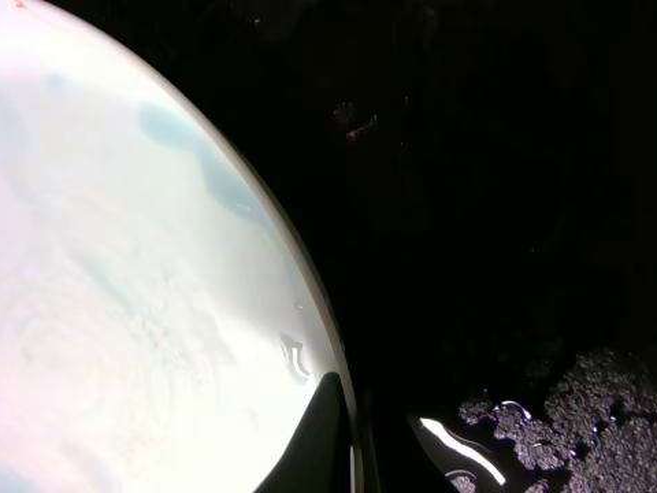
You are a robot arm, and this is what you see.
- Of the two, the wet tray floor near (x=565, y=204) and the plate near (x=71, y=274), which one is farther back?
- The plate.
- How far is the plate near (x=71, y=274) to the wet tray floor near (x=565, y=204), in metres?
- About 0.119 m.
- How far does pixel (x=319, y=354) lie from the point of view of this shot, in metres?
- About 0.100 m.
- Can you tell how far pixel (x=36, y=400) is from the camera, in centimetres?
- About 13.4 cm.
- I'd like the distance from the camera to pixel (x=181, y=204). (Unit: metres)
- About 0.102 m.
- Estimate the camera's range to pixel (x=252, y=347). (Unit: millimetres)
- About 105 mm.
